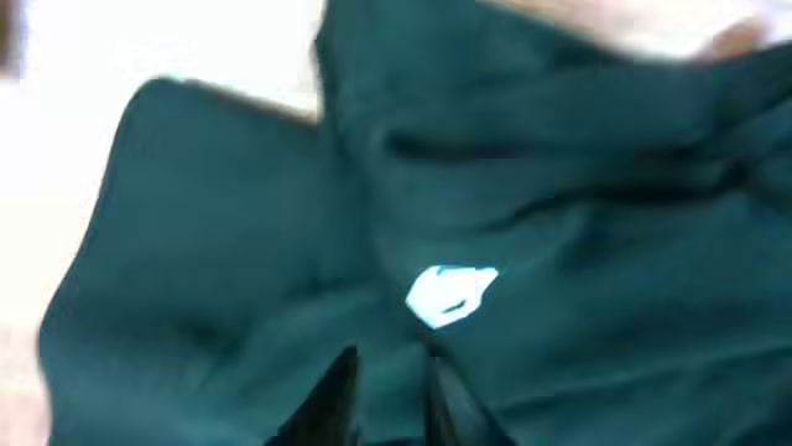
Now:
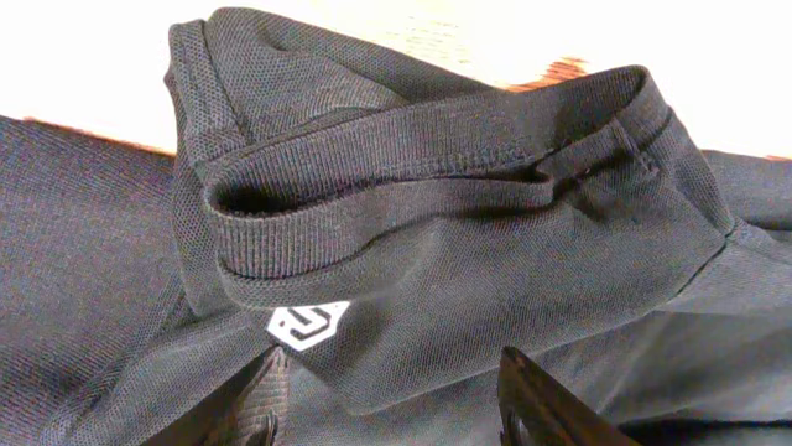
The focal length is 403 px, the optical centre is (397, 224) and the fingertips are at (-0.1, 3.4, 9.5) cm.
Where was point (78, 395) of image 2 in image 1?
[215, 342]
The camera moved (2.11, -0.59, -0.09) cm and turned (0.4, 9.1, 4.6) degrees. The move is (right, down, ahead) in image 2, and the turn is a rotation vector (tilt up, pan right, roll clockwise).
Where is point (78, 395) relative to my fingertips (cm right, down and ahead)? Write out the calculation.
Same point in image 1: (215, 342)
Lens distortion: small
With the camera's turn undone = (215, 342) rotated by (-0.4, -9.1, -4.6) degrees = (142, 374)
Disparity in x = 142 − 78 = 64 px
Pixels from centre = 142 − 397 = -255 px
Depth = (focal length × move right − pixels from centre × move ahead) / disparity = (403 × 2.11 − (-255) × (-0.09)) / 64 = (850.33 − 22.95) / 64 = 827.38 / 64 = 12.9 cm
Right of the camera ≈ -10.4 cm
Down from the camera ≈ 5.6 cm
From the fingertips = (right, down, depth) − fingertips = (-10.4, 5.6, 12.9) − (-0.1, 3.4, 9.5) = (-10.3, 2.2, 3.4) cm
Between the fingers? no
